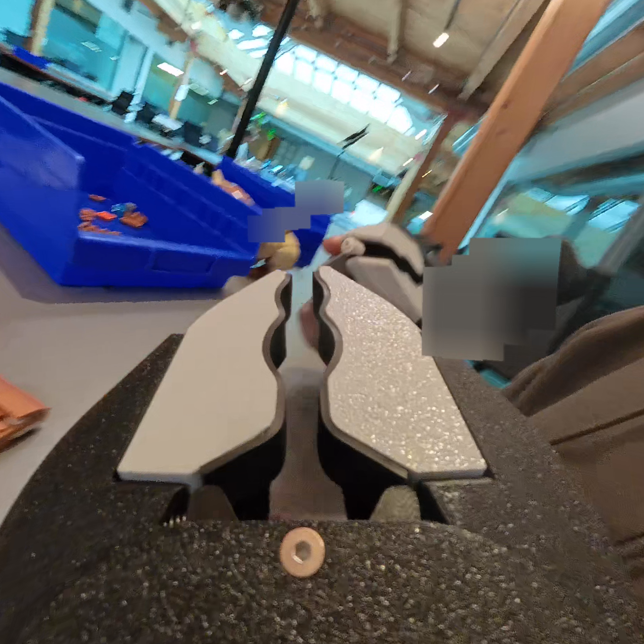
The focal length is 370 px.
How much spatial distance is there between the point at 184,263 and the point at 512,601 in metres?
0.346

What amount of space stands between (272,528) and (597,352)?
359 millimetres

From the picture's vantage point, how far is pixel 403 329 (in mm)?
98

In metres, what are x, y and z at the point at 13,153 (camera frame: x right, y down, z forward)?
(-0.254, -0.140, 0.283)

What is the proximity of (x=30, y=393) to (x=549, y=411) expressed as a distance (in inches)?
13.62

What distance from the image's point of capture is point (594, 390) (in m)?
0.286

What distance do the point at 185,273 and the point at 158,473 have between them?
31.6cm

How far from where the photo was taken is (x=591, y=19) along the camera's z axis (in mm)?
1431

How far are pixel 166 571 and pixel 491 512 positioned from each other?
48 millimetres

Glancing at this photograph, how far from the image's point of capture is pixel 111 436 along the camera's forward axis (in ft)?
0.228

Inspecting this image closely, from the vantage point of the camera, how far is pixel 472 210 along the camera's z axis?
1687 mm

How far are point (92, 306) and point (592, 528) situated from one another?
312 mm

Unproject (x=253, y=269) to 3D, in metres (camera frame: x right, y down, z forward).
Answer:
(-0.103, -0.081, 0.541)

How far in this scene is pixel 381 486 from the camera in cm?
7.0

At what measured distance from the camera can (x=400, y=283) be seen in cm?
19.5

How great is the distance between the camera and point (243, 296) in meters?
0.109

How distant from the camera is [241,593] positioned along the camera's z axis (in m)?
0.048

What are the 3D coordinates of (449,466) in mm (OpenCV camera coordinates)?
(22, 25, 67)
